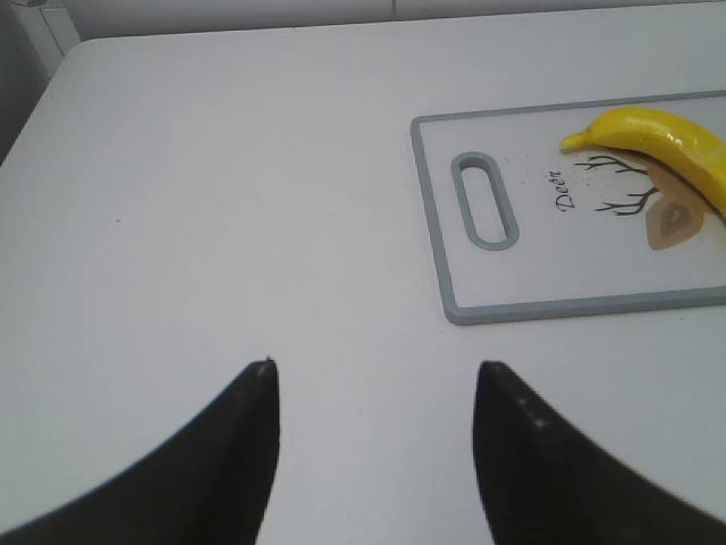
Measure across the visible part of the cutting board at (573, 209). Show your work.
Real size ≈ 21.3 cm
Endpoints: (428, 222), (701, 199)
Size in the image = √((701 − 428)² + (222 − 199)²) = 274 px
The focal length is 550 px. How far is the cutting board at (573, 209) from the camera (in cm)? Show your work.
Depth = focal length × real size / size in the image = 550 × 21.3 / 274 = 42.8 cm
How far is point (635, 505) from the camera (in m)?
0.070
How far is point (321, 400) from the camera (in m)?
0.355
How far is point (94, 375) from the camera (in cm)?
37.5
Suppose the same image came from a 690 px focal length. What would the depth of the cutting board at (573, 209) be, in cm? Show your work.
Depth = focal length × real size / size in the image = 690 × 21.3 / 274 = 53.6 cm
